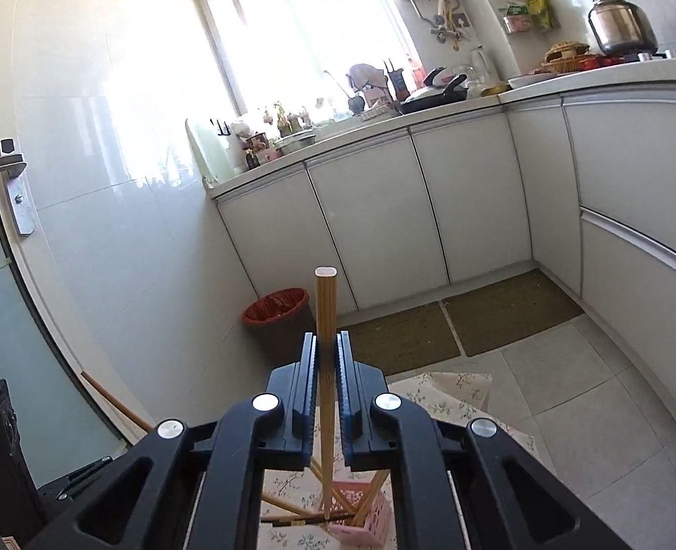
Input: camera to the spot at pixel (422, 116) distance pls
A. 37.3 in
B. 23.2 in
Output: A
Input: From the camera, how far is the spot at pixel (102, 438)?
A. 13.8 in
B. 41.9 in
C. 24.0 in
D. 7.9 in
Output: A
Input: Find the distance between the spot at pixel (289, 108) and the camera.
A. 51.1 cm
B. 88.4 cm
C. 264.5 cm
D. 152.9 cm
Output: D
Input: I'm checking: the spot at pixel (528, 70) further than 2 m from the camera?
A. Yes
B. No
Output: B
